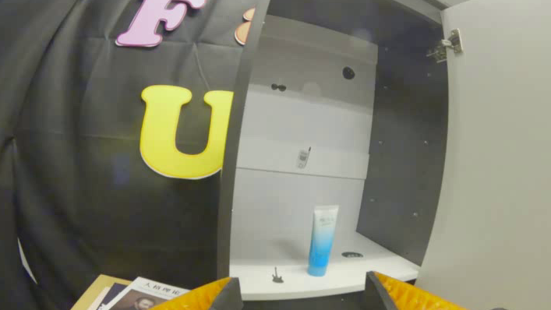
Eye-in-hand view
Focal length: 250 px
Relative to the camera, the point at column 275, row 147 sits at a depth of 0.445 m.
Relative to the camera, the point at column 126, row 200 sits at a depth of 0.550 m.
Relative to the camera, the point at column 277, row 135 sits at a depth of 0.446 m.
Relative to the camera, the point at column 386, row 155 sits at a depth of 0.448 m.
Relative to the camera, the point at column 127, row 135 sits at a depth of 0.567 m.
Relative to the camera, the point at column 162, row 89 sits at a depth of 0.578 m.
